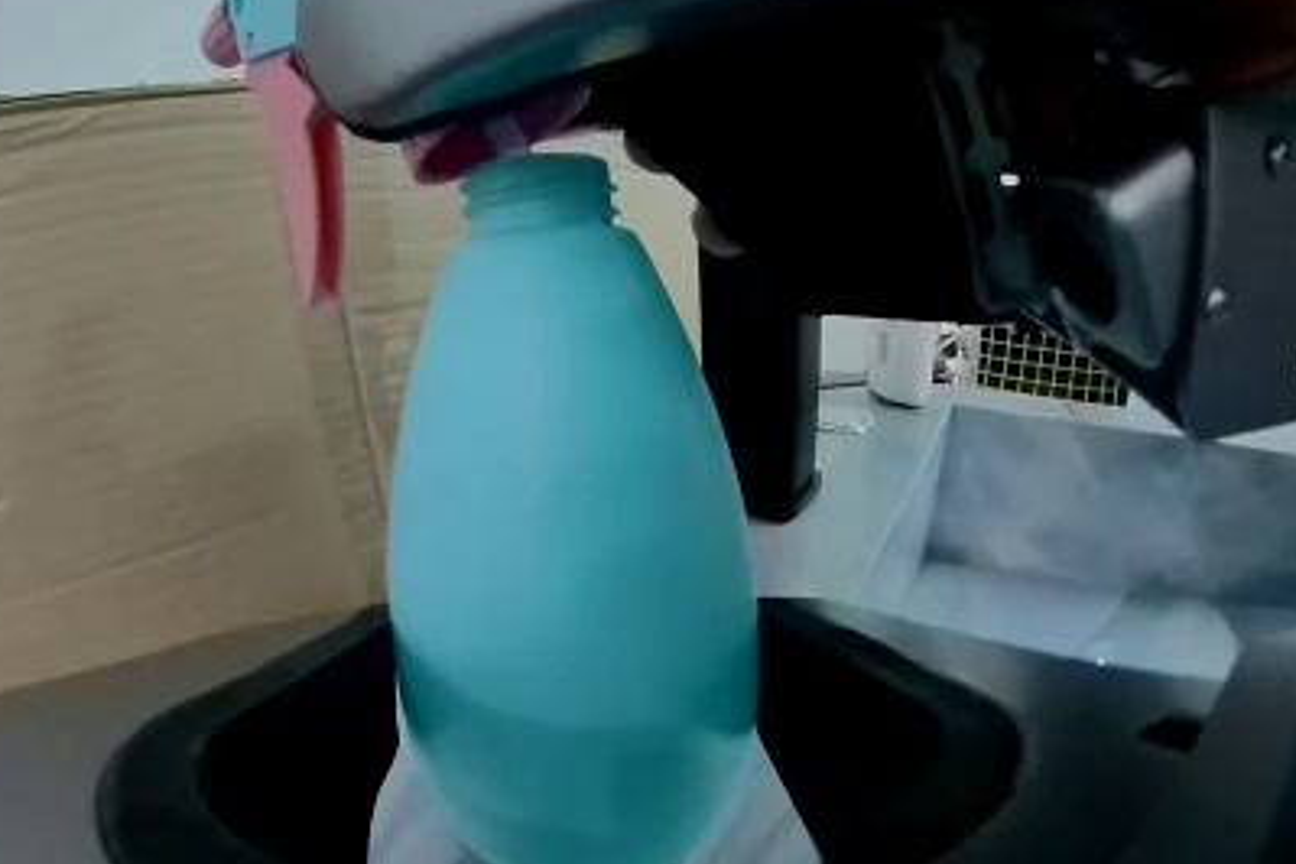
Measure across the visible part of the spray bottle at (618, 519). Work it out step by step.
Actual span ≈ 5.4 cm
Edge pixels: (388, 545), (743, 505)
Span in the image = √((743 − 388)² + (545 − 505)²) = 357 px
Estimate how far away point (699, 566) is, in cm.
6.4
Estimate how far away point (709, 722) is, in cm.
6.4
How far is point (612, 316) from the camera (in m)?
0.06
